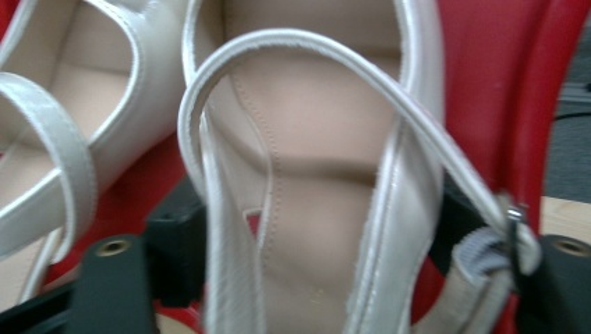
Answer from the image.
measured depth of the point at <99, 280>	2.3 inches.
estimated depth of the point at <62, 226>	4.0 inches.
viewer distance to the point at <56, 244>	4.6 inches.
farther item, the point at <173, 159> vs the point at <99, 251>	The point at <173, 159>.
